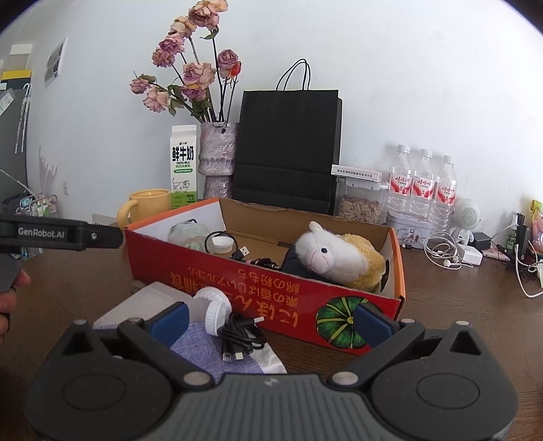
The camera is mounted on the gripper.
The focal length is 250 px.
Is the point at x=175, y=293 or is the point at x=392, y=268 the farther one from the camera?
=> the point at x=392, y=268
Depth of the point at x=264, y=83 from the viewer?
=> 24.8 in
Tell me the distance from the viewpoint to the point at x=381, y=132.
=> 22.3 in
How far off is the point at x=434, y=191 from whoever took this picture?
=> 20.7 in
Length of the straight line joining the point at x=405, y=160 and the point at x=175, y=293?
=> 23.0 in
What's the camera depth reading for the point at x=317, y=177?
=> 21.9 in
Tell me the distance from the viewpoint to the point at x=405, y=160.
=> 21.2 in
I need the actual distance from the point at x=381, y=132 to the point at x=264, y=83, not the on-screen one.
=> 14.2 in
